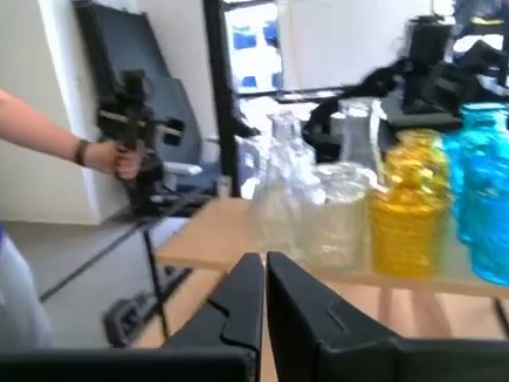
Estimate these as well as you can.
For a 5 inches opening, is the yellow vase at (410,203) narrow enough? Yes
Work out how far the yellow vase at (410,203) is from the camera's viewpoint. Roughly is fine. 33 centimetres
